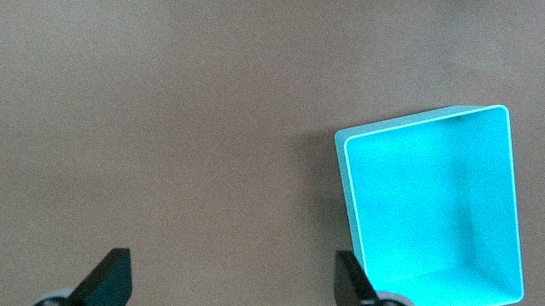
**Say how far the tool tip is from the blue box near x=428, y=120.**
approx. 17.3 inches

